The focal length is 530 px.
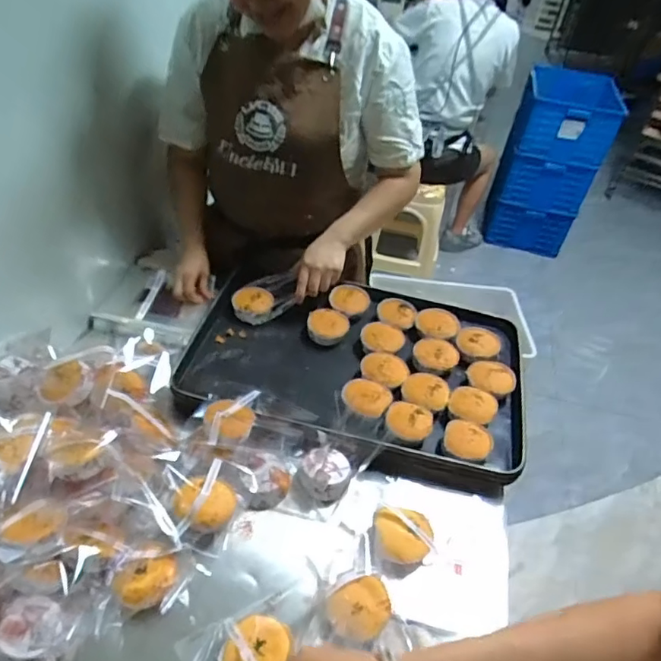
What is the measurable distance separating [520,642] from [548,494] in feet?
4.668

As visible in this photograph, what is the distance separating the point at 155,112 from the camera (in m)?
1.021

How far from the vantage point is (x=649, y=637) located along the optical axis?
0.382 metres

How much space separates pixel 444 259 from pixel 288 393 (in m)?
1.809

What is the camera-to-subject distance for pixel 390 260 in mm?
2359

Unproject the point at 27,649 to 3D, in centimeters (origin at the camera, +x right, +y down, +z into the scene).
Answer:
(-33.7, 35.6, 55.1)

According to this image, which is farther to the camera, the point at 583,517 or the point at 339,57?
the point at 583,517

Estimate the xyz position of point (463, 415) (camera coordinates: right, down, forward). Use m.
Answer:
(0.215, 0.141, 0.867)

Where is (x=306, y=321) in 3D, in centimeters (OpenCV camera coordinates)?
(-4.8, -1.3, 102.8)

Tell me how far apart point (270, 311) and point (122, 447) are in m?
0.412

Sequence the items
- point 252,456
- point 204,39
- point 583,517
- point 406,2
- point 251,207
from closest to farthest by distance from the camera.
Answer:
point 252,456 < point 204,39 < point 251,207 < point 583,517 < point 406,2

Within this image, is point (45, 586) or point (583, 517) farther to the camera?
point (583, 517)

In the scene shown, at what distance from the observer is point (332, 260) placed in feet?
3.310

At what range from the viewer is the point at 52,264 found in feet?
3.709

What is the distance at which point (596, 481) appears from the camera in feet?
5.710

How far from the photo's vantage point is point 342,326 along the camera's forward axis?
1022 mm

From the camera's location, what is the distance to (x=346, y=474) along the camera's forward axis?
780 millimetres

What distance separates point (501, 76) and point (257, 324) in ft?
5.772

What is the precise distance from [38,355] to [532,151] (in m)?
2.355

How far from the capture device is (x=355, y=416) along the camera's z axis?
2.736 ft

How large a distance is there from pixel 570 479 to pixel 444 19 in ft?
5.386

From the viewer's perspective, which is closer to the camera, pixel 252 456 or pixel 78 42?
pixel 252 456

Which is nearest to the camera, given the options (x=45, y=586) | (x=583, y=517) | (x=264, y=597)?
(x=45, y=586)
